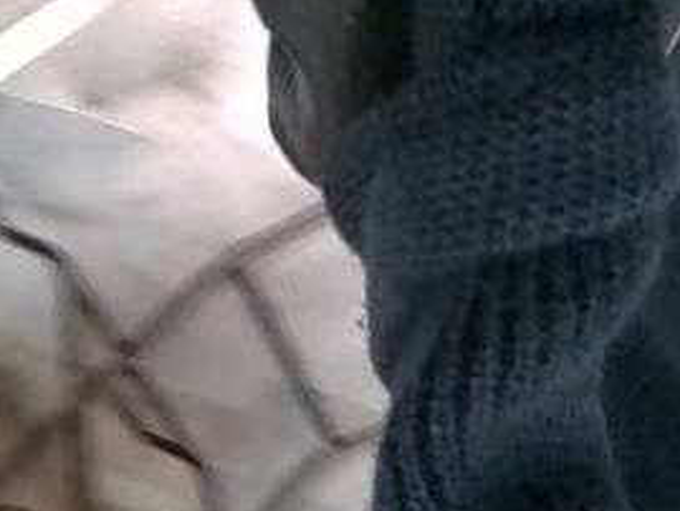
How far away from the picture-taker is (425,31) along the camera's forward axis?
0.059 m

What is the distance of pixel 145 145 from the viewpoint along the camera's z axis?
4.071 feet

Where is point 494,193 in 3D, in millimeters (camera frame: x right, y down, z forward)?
(9, -3, 57)

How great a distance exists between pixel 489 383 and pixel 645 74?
0.020 m

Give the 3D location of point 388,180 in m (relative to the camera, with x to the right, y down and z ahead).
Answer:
(0.003, -0.005, 0.062)

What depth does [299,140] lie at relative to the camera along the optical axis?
87 mm

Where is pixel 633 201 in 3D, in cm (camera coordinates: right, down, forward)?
(1.7, -0.3, 5.7)

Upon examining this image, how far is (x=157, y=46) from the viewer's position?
113.2 centimetres

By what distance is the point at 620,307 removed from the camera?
6.0 centimetres

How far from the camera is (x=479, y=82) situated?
0.188 feet

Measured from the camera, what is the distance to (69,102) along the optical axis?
48.06 inches

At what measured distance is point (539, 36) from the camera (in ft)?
0.187

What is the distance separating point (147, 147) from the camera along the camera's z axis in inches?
48.81
